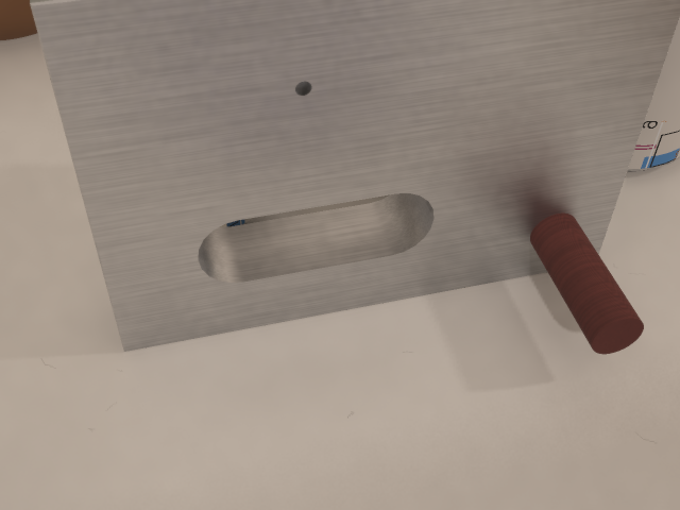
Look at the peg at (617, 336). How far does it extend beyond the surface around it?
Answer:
4.6 cm
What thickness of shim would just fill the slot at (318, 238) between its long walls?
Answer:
2.7 cm
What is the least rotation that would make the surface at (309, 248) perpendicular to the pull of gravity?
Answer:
0 deg
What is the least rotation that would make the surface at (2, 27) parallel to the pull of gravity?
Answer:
27 deg
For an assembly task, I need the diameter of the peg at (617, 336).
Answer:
1.7 cm
